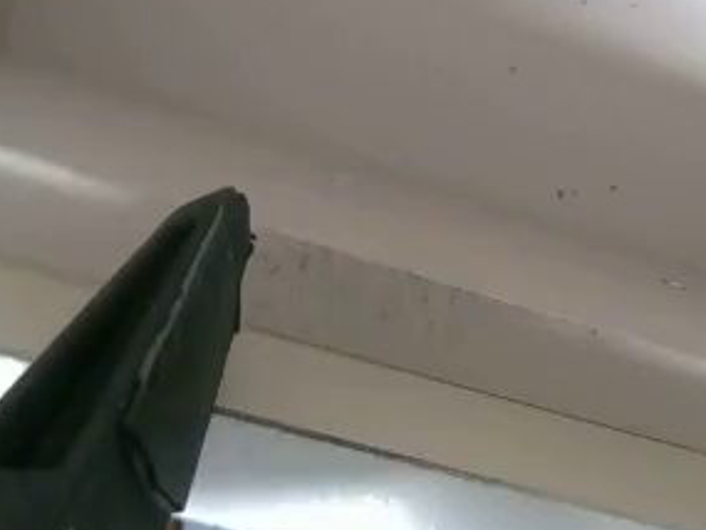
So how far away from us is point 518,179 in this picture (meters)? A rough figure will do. ~0.28 meters.
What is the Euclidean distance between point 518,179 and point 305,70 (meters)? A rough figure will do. ~0.08 meters.
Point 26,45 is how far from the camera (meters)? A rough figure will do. ~0.29 meters.
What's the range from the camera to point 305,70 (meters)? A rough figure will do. ~0.28 meters.
